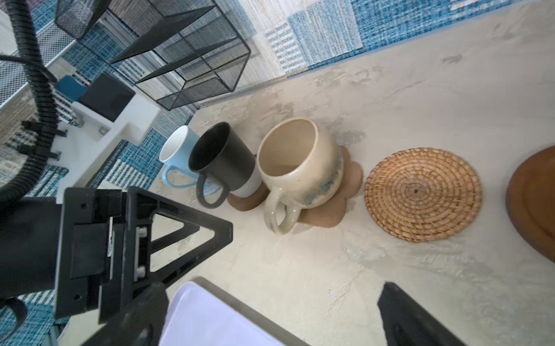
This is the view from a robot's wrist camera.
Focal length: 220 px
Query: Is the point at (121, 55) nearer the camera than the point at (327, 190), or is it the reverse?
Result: The point at (327, 190).
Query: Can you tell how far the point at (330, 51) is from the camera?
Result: 48.7 centimetres.
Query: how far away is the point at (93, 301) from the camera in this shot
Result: 11.7 centimetres.
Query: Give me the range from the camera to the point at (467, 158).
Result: 23.6 centimetres.
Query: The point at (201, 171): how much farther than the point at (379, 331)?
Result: 11.1 centimetres.
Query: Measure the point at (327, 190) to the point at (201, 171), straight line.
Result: 18.0 centimetres.
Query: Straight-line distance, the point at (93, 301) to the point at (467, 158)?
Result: 33.3 centimetres.
